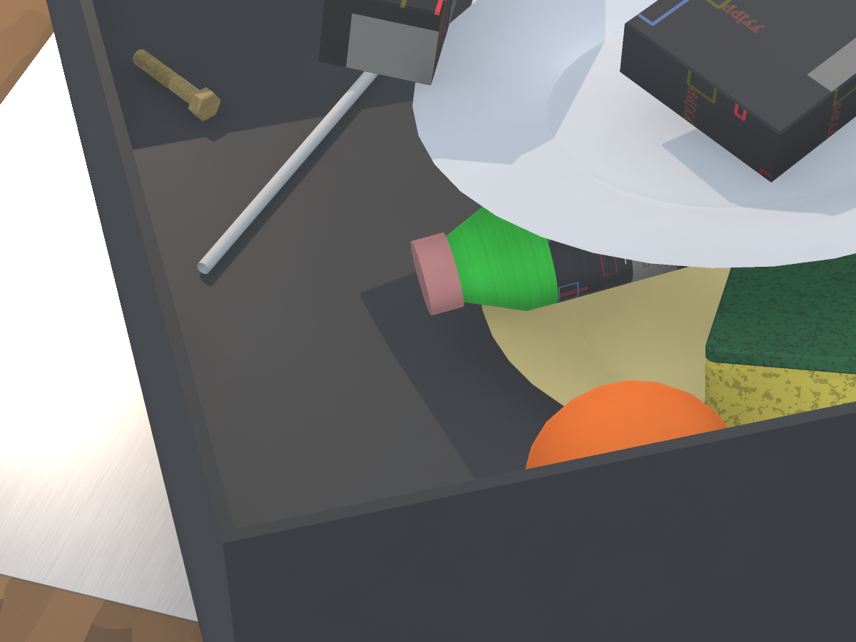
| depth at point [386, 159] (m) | 1.018 |
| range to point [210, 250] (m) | 0.968 |
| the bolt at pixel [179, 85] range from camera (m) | 1.044 |
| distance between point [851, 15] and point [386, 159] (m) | 0.224 |
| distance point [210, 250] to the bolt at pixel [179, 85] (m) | 0.110 |
